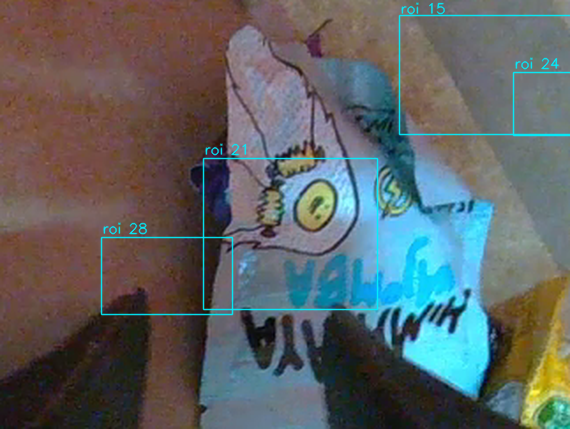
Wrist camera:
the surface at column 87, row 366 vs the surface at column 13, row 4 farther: surface at column 13, row 4
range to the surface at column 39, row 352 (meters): 0.134
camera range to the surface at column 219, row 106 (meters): 0.188
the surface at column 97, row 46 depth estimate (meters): 0.163
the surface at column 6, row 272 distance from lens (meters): 0.133
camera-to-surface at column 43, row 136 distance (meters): 0.146
